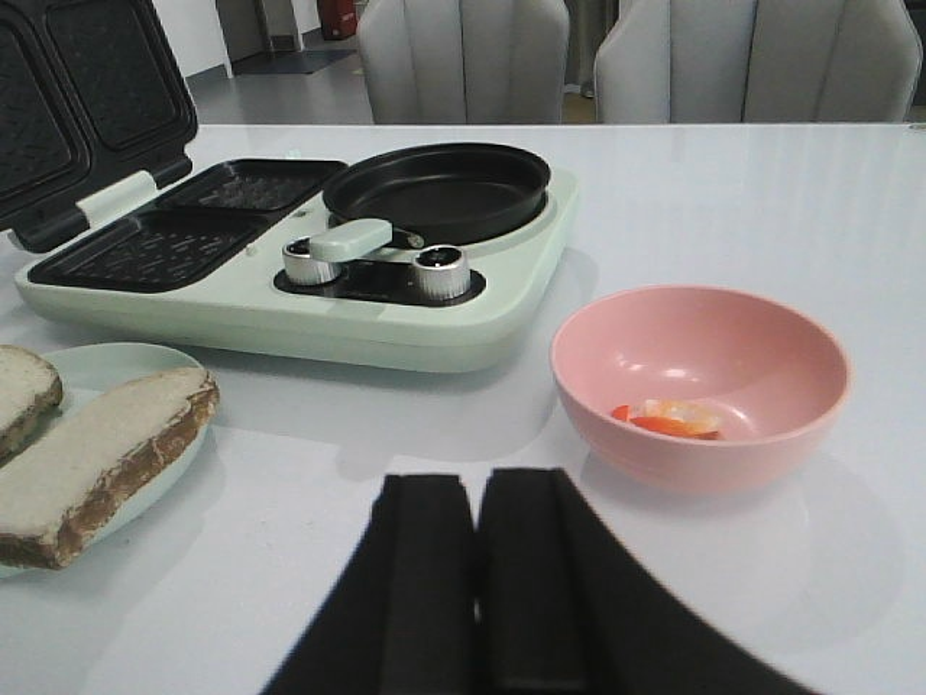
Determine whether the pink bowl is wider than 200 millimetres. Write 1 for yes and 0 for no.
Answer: 0
